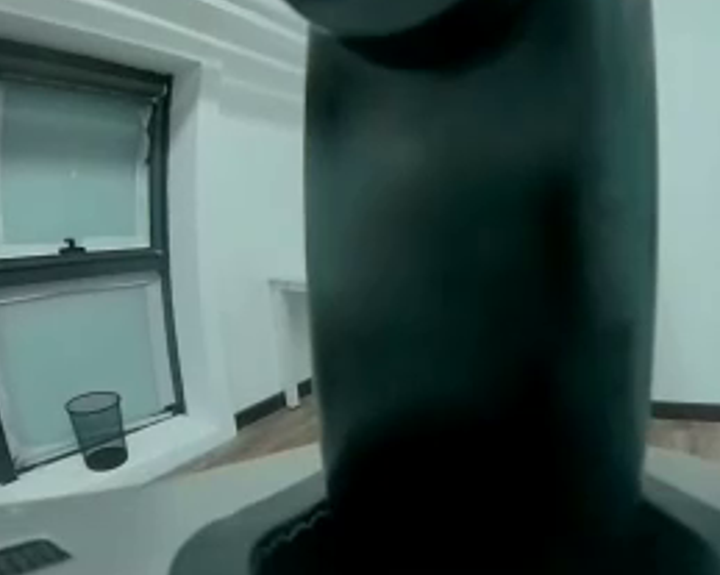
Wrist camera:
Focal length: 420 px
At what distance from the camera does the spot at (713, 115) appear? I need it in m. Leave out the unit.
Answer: 1.35
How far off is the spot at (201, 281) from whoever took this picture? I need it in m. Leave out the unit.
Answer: 2.02
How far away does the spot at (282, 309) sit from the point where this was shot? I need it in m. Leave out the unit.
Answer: 2.43
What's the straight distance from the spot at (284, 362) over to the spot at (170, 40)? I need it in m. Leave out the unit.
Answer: 1.75
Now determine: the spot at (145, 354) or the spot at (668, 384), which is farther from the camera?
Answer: spot at (145, 354)
